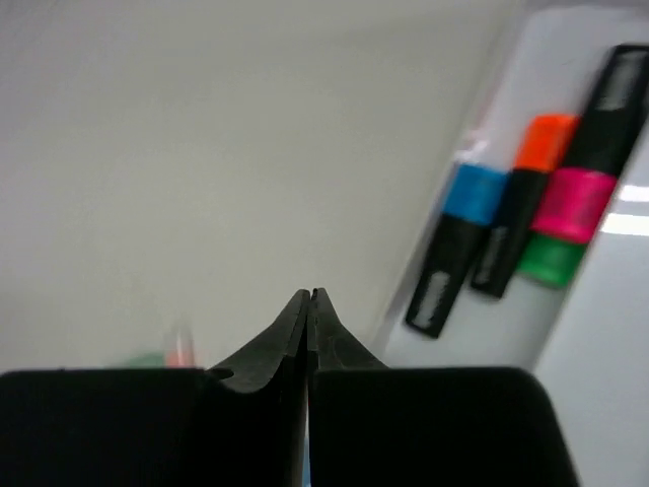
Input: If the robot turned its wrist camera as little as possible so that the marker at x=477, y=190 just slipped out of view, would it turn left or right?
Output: left
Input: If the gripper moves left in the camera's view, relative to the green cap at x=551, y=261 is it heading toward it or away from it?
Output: away from it
